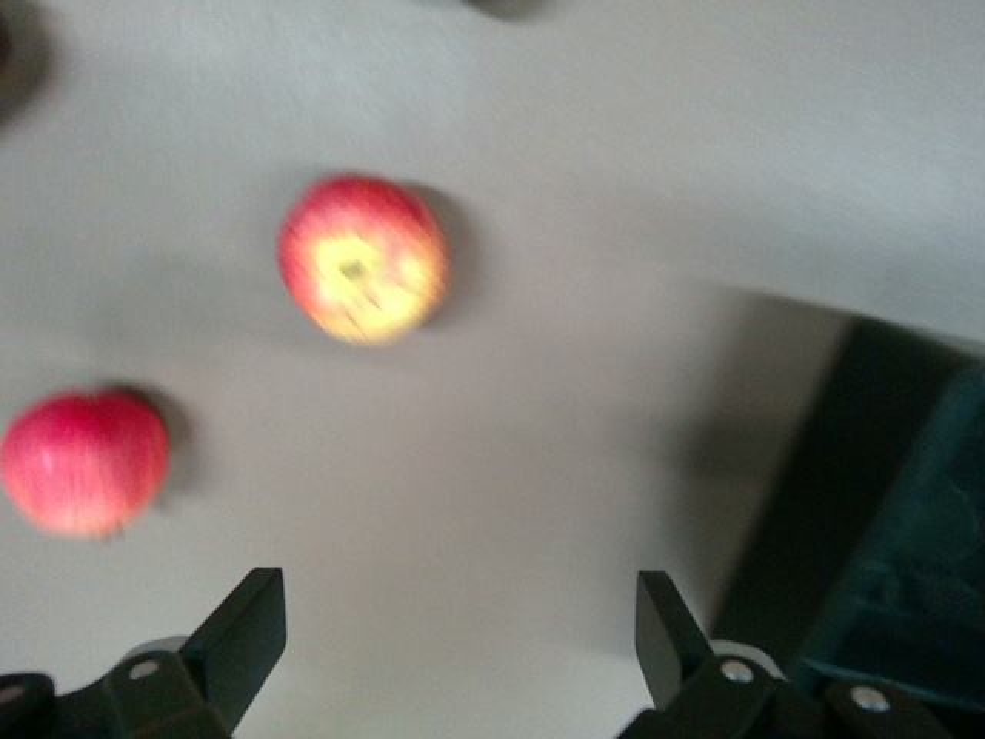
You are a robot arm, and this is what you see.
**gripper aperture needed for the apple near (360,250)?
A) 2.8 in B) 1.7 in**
A

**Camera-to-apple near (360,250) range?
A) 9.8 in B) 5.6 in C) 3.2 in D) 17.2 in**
A

